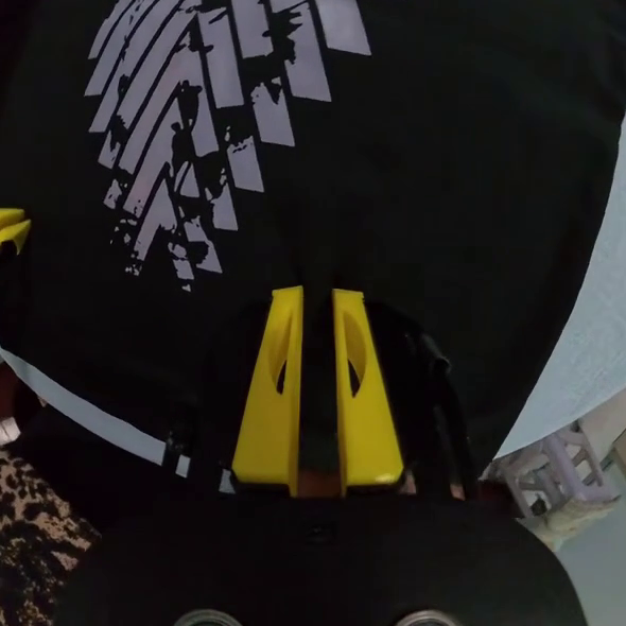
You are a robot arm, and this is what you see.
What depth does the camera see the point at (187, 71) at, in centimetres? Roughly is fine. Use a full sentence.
Looking through the camera, the point at (187, 71) is about 13 cm away.
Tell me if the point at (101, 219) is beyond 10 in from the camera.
no
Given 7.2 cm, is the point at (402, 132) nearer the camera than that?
no
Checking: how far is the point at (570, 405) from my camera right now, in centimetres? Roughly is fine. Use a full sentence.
The camera sees the point at (570, 405) at a depth of 19 cm.
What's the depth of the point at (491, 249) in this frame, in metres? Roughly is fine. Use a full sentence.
From the lens, the point at (491, 249) is about 0.15 m away.
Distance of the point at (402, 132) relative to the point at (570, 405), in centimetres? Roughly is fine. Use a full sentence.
From the point at (570, 405) to the point at (402, 132) it is 25 cm.
